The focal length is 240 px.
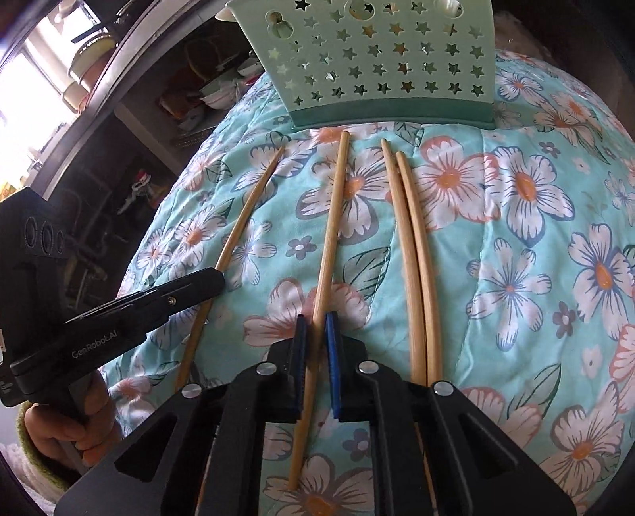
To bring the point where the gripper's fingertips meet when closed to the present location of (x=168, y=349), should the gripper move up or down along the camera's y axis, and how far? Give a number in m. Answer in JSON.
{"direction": "down", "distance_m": 0.027}

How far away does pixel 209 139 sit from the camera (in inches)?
10.29

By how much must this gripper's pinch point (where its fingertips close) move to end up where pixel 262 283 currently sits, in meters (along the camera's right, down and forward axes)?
(-0.033, -0.024, 0.014)

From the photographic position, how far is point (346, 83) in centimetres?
15.0

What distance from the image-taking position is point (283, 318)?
0.13m

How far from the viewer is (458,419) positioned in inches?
2.02

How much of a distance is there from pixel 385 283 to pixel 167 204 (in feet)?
0.80

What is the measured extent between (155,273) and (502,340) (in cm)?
24.9

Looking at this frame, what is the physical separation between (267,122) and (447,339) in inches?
9.46

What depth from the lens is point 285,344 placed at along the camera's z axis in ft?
0.33

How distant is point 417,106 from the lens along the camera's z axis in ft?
0.49

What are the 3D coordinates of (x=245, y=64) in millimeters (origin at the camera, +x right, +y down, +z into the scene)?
(-210, -599, 535)

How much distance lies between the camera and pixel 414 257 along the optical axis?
0.372 ft

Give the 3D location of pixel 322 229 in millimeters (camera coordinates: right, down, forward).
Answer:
(5, -19, 144)

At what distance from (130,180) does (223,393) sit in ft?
4.48

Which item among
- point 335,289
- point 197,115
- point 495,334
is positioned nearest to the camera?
point 495,334

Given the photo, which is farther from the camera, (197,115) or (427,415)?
(197,115)

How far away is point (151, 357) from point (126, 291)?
103mm

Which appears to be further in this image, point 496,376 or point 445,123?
point 445,123

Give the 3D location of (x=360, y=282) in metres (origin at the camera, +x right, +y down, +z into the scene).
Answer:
(0.023, 0.010, 0.122)

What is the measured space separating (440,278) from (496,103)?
0.19m

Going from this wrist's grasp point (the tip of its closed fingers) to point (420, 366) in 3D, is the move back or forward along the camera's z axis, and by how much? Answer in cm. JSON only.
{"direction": "back", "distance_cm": 3.8}

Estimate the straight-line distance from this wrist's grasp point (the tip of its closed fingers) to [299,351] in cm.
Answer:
3.8

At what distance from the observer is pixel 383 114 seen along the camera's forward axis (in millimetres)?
164

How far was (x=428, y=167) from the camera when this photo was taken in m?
0.13

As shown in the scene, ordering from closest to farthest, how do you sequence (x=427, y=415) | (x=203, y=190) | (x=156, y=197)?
(x=427, y=415) → (x=203, y=190) → (x=156, y=197)
